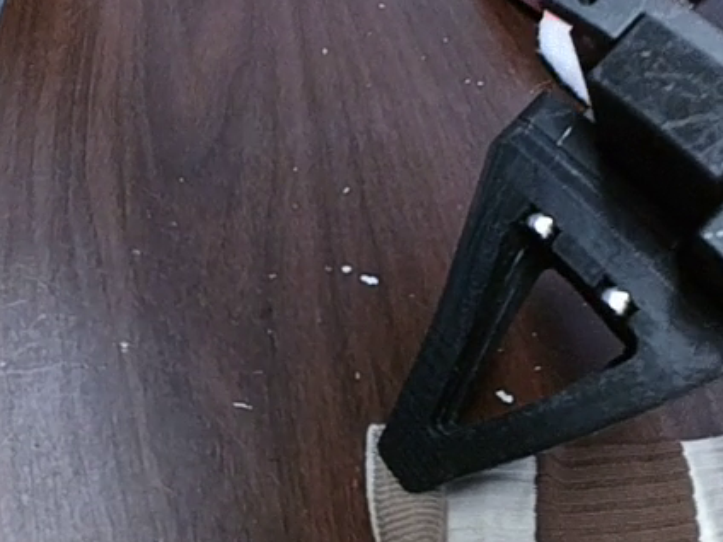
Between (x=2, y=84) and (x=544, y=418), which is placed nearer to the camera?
(x=544, y=418)

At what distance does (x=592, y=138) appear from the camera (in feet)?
0.341

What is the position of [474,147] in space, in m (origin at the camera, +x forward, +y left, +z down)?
(0.205, -0.041, -0.045)

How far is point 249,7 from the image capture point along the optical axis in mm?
220

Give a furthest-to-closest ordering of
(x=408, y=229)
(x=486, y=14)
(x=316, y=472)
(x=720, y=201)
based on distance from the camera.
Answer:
(x=486, y=14), (x=408, y=229), (x=316, y=472), (x=720, y=201)

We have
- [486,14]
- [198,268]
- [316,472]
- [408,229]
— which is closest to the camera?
[316,472]

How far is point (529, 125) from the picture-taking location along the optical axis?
0.110 metres

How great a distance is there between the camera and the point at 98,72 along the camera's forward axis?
18.4 centimetres

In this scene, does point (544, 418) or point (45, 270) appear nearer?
point (544, 418)

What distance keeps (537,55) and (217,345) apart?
201 mm

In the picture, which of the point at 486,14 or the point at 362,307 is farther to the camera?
the point at 486,14

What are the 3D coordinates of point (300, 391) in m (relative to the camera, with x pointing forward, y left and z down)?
(0.143, 0.015, 0.030)

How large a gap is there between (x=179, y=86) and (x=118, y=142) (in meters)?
0.033

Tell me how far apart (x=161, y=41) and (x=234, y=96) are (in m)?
0.042

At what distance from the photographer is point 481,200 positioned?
11.6 centimetres

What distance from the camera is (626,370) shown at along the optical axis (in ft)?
0.313

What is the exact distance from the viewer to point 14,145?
160 mm

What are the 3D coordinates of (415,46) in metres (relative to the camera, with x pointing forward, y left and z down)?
(0.230, -0.023, -0.094)

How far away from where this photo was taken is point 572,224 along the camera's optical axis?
104 mm

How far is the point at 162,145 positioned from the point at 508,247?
114mm

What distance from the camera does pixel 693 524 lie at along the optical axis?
0.147m

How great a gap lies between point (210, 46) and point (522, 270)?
0.148 m

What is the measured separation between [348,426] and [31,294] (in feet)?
0.300
